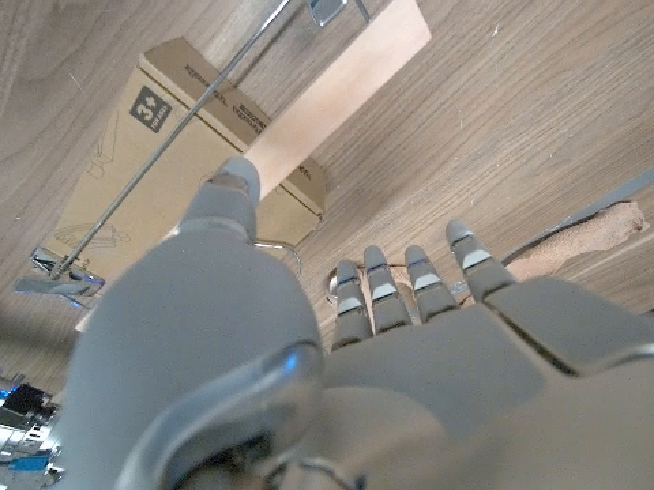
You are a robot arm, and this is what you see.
Operator: What is the distance between the camera and the spot at (x=506, y=196) (cm)?
Robot: 31.1 centimetres
Operator: How far from the camera would you say the spot at (x=245, y=38) is (cm)?
Robot: 23.6 centimetres
Operator: From the camera, how far is the spot at (x=228, y=30) (cm)?
Robot: 23.3 centimetres
Operator: What's the camera's distance to the spot at (x=307, y=245) (cm)?
Robot: 35.0 centimetres
Operator: From where this photo was taken, how far away is the spot at (x=536, y=153) (cm)?
Robot: 28.2 centimetres
Operator: Length of the straight line joining the spot at (x=228, y=30) and the spot at (x=536, y=153) (cm)?
Robot: 28.7 centimetres
Operator: From this vantage point, how far off is the spot at (x=271, y=48) (cm)?
Robot: 23.8 centimetres
